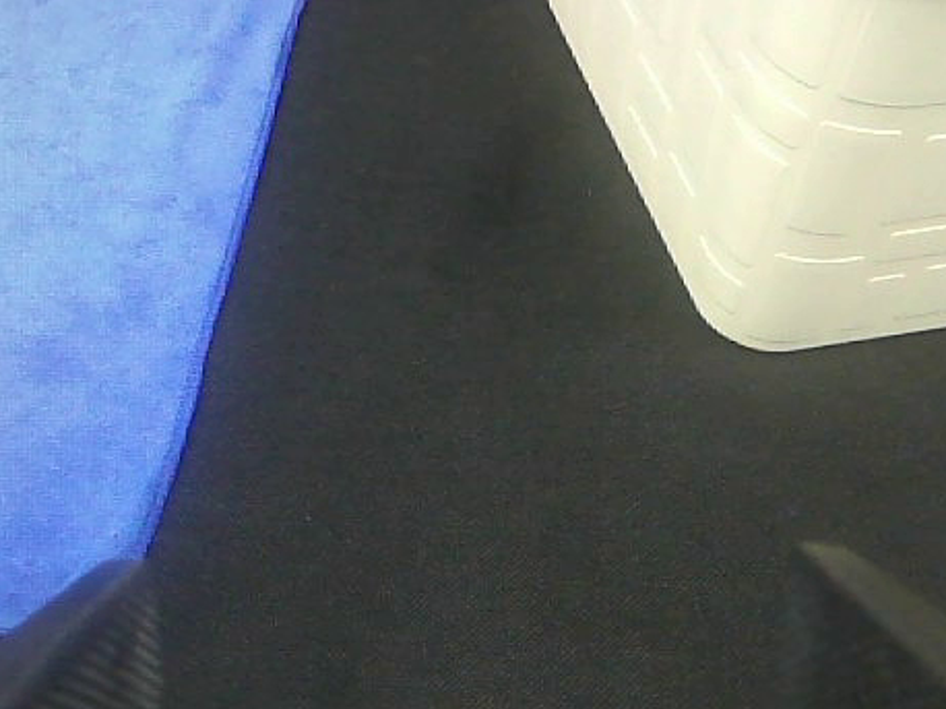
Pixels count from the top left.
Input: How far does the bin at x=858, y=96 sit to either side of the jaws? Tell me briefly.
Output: Probably 13.3 cm to the right.
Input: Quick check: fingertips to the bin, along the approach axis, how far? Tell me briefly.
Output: 23.9 cm from the fingertips.
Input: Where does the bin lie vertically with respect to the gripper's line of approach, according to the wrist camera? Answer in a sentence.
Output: The bin is 3.2 cm up.
